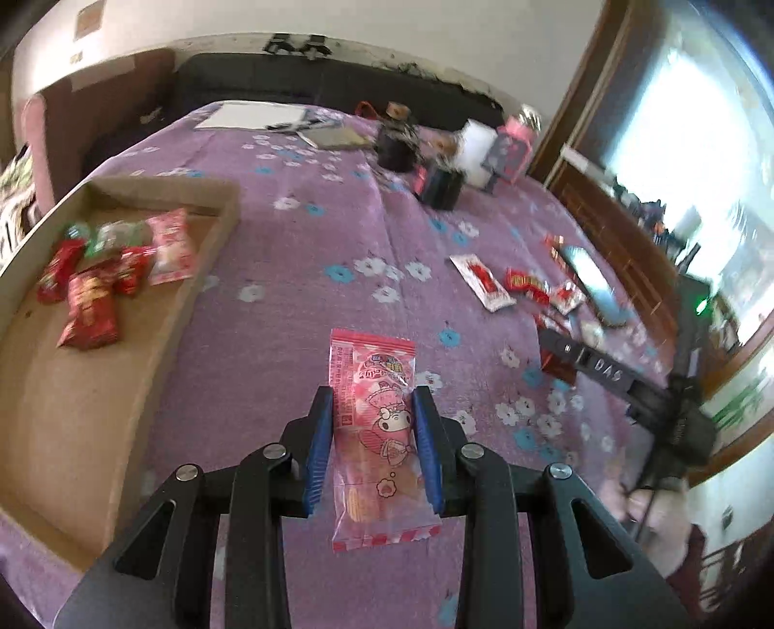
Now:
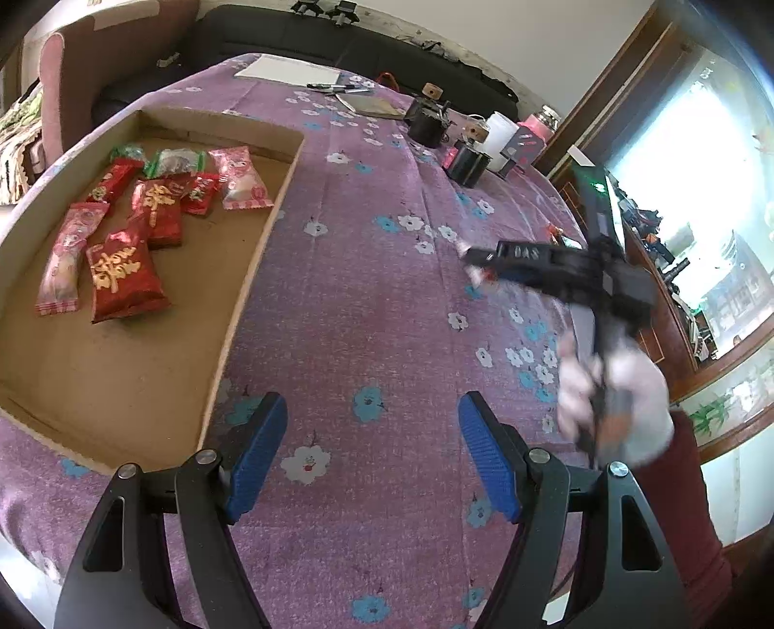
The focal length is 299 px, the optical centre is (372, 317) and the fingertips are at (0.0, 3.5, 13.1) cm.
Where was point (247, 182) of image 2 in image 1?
[175, 251]
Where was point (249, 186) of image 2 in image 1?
[176, 255]
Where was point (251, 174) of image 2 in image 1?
[181, 241]
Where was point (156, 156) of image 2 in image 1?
[96, 233]
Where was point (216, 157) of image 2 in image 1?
[152, 226]
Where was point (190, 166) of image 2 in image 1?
[126, 240]
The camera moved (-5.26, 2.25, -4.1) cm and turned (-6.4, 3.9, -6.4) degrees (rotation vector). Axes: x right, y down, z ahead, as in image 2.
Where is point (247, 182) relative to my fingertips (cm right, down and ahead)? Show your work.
Same point in image 1: (175, 251)
Lens distortion: too large to triangulate
Depth ≈ 20.9 cm
Right of the camera ≈ -10.1 cm
Down from the camera ≈ -10.9 cm
Offset = (right, down, depth) - fingertips = (-10.1, -10.9, 20.9) - (0.0, 3.5, 13.1) = (-10.1, -14.4, 7.8) cm
Between the fingers? no
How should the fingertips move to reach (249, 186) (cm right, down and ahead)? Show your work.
Same point in image 1: (176, 255)
Lens distortion: too large to triangulate
Depth ≈ 21.0 cm
Right of the camera ≈ -10.0 cm
Down from the camera ≈ -10.6 cm
Offset = (right, down, depth) - fingertips = (-10.0, -10.6, 21.0) - (0.0, 3.5, 13.1) = (-10.0, -14.1, 7.9) cm
Between the fingers? no
